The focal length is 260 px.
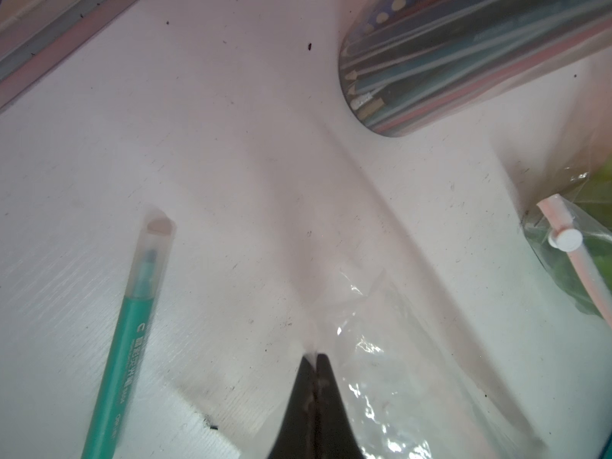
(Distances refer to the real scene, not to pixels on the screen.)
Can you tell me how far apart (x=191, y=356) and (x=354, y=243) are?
0.426 feet

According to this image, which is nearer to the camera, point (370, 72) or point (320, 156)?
point (370, 72)

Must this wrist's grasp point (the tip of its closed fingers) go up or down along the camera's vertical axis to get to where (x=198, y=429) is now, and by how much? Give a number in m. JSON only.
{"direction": "down", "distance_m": 0.073}

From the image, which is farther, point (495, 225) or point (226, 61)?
point (495, 225)

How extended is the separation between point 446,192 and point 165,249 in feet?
0.696

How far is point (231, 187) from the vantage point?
16.6 cm

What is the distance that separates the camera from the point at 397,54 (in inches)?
5.08

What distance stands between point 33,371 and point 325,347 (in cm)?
17.0

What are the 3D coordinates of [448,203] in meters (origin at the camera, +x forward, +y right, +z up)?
(0.211, 0.120, 0.020)

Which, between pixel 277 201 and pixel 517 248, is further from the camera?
pixel 517 248

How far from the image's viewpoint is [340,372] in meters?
0.196

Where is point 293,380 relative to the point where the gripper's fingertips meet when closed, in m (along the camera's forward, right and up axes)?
(0.090, -0.011, -0.052)

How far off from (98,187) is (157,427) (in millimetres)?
141

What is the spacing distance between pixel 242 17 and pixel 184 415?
0.240 meters

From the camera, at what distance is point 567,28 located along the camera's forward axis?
0.083m

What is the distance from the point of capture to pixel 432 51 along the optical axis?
0.115 metres

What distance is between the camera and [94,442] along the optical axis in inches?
5.75

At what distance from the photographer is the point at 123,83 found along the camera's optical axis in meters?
0.148

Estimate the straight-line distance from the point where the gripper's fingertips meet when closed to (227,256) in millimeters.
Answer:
95

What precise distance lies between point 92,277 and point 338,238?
0.498 feet

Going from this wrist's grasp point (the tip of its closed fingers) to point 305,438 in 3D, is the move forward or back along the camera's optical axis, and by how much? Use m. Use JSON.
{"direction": "back", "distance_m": 0.034}

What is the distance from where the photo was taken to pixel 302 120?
174 millimetres

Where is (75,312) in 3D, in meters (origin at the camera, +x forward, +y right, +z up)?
(0.148, -0.129, -0.044)

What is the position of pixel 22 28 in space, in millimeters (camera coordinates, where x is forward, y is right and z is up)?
(139, -151, 101)

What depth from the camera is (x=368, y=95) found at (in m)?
0.162
